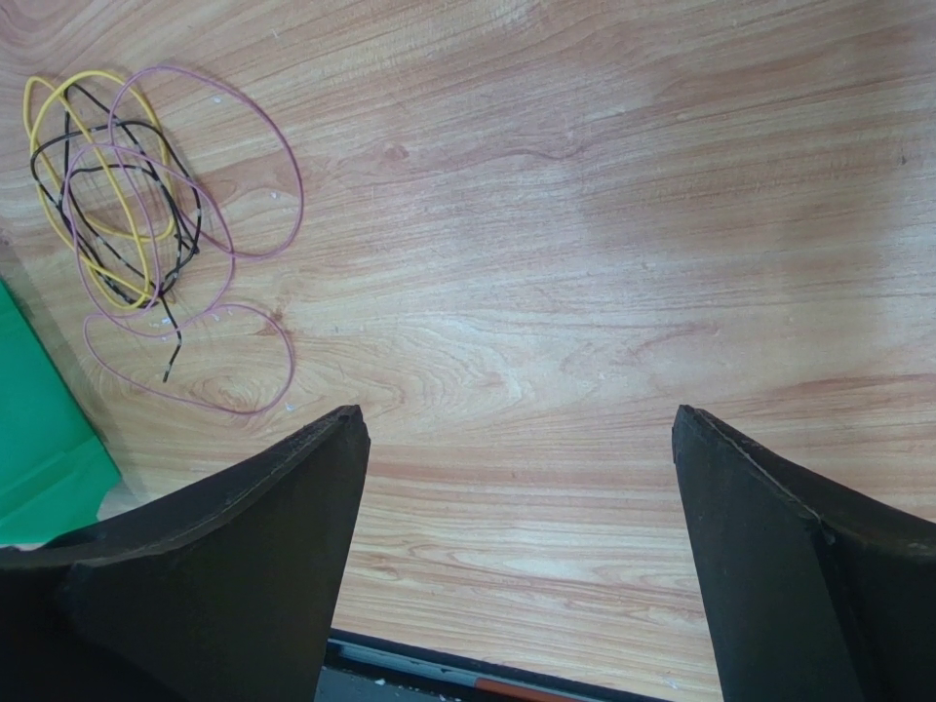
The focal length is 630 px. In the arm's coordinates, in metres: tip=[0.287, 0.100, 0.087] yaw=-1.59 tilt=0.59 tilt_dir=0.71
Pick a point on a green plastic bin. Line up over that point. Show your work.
Green plastic bin: at (10, 469)
Spot straight below the gripper: (610, 310)
Offset right in the picture ~ -0.334 m
Offset up in the picture ~ -0.131 m
Picture right, in the arm's axes = (cos(yaw), sin(yaw)) = (cos(-1.59), sin(-1.59)) = (-0.019, -1.000)
Picture up, in the arm's axes = (-sin(yaw), cos(yaw)) = (1.000, -0.019)
Move = offset right * picture right + offset up * picture up = -0.334 * (-0.019, -1.000) + (-0.131) * (1.000, -0.019) = (-0.125, 0.336) m
New position = tip + move = (0.287, 0.100) + (-0.125, 0.336) = (0.162, 0.436) m
Distance to move = sqrt((-0.125)**2 + 0.336**2) = 0.358 m
Lined up to begin with (within 0.02 m)? 0.358 >= 0.02, so no
